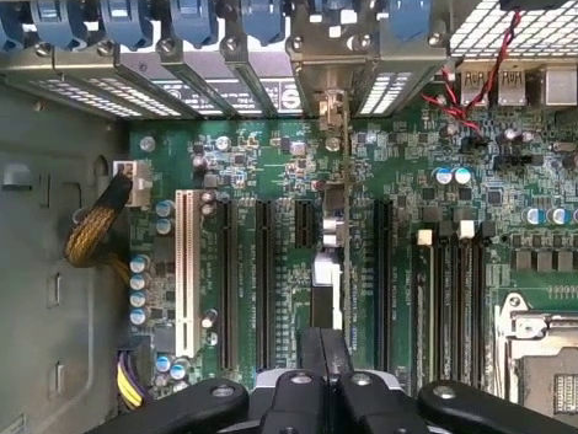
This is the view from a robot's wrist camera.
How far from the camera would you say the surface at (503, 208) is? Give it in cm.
24.7
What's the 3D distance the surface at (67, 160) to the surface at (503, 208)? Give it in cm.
21.1
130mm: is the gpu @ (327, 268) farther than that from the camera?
Yes.
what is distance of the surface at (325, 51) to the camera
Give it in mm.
144
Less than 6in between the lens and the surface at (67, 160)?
No.
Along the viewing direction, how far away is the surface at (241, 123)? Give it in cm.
25.3
